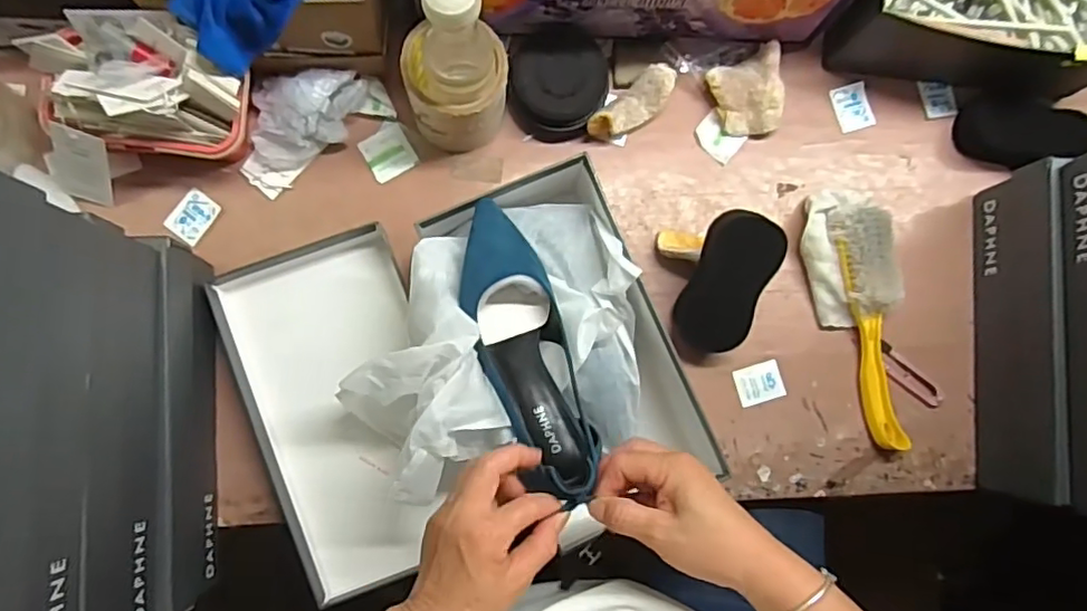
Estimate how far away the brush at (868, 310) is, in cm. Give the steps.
Edges: (855, 205), (898, 453)
Actual span across the line of sight ~ 24.1 cm
Apparent span = sqrt((898 - 855)**2 + (453 - 205)**2) = 252 px
Focal length ~ 640 px
Depth = focal length * actual span / apparent span = 640 * 24.1 / 252 = 61.2 cm
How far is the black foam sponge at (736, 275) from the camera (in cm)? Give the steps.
Edges: (760, 214), (691, 356)
Actual span across the line of sight ~ 14.2 cm
Apparent span = sqrt((760 - 691)**2 + (356 - 214)**2) = 158 px
Depth = focal length * actual span / apparent span = 640 * 14.2 / 158 = 57.5 cm
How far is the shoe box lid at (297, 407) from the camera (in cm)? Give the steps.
Edges: (292, 251), (403, 576)
Actual span across the line of sight ~ 31.3 cm
Apparent span = sqrt((403 - 292)**2 + (576 - 251)**2) = 343 px
Depth = focal length * actual span / apparent span = 640 * 31.3 / 343 = 58.4 cm
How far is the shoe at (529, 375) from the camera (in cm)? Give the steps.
Edges: (478, 200), (583, 505)
Actual span across the line of sight ~ 25.1 cm
Apparent span = sqrt((583 - 478)**2 + (505 - 200)**2) = 323 px
Depth = focal length * actual span / apparent span = 640 * 25.1 / 323 = 49.7 cm
